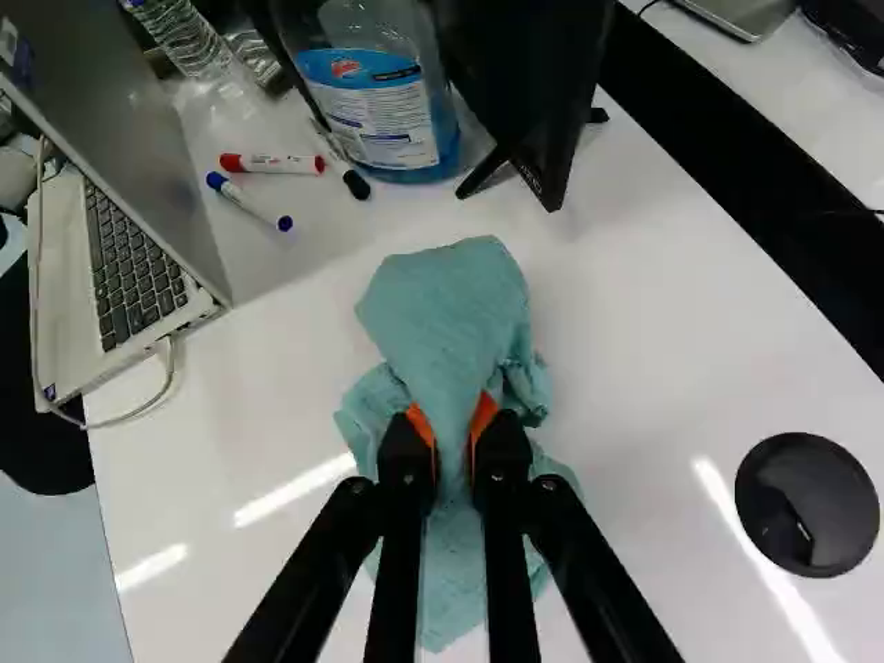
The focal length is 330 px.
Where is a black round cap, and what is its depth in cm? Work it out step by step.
Position in the image: (808, 504)
Opposite edges: (807, 434), (807, 576)
Apparent size = 576 - 434 = 142 px
Physical size: about 9.0 cm
Distance from the camera = focal length * physical size / apparent size = 330 * 9.0 / 142 = 20.9 cm
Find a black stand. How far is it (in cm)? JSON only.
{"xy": [525, 83], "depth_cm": 18.9}
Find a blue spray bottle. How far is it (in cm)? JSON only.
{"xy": [380, 104], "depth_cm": 24.3}
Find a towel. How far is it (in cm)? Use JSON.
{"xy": [449, 325], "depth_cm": 14.8}
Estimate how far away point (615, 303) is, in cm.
26.3
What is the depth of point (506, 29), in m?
0.18
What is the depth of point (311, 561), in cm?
9.7
